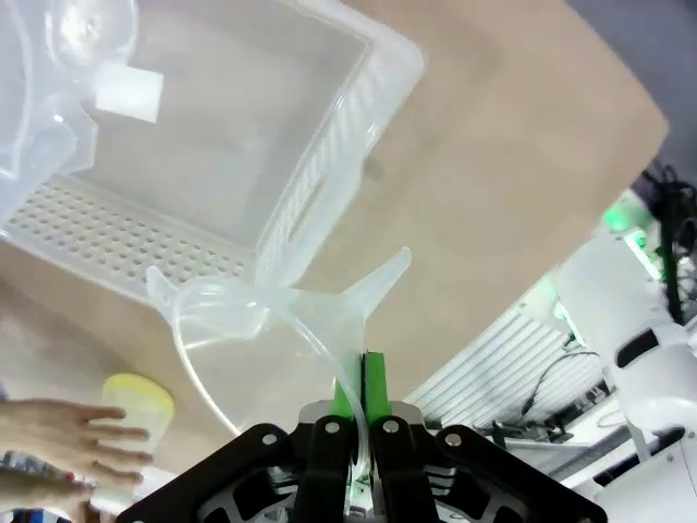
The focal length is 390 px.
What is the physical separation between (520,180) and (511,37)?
105mm

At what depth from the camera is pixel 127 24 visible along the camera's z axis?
0.184 m

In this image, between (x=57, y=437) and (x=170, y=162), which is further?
(x=57, y=437)

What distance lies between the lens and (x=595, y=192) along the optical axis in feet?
0.880

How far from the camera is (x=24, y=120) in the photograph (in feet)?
0.707

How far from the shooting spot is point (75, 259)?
8.77 inches

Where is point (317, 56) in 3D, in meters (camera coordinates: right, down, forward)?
(-0.020, -0.126, 0.209)

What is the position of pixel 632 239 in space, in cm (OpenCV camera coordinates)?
(36.8, -4.0, 42.4)

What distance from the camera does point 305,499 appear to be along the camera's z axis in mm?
73

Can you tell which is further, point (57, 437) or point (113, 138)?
point (57, 437)

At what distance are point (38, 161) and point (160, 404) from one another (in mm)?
336

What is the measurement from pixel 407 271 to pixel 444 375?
0.419m

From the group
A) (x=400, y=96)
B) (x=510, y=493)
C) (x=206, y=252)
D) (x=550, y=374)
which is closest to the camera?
(x=510, y=493)

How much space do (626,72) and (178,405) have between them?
60.7cm

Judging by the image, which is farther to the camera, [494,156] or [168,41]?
[494,156]

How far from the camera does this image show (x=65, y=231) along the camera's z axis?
0.228m

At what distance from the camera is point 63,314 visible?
0.363 m

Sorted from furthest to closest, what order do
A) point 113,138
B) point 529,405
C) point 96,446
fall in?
point 529,405 → point 96,446 → point 113,138

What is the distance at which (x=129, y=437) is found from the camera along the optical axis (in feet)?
1.176

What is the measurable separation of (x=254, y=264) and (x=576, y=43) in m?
0.283

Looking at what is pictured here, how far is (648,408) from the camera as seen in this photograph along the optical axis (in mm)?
314

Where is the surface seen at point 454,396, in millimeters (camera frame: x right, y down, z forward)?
(198, 242, 714)

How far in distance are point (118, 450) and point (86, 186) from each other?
0.276 m
